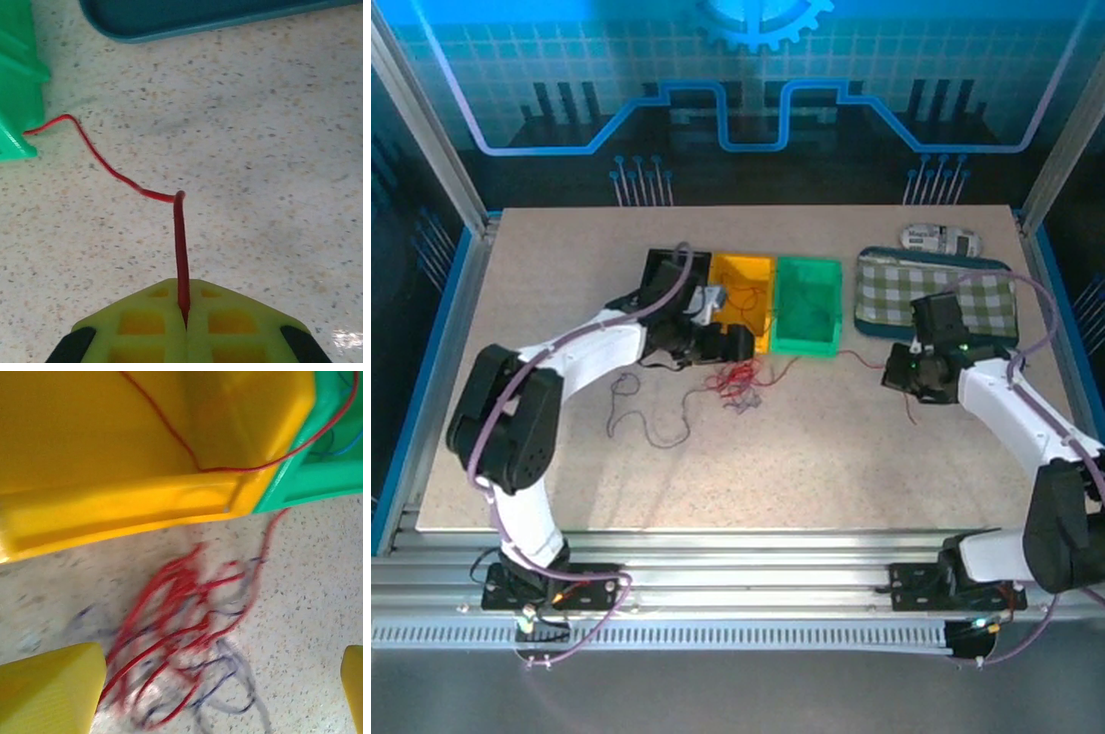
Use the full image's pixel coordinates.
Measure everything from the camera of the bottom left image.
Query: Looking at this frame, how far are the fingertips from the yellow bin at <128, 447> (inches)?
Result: 4.4
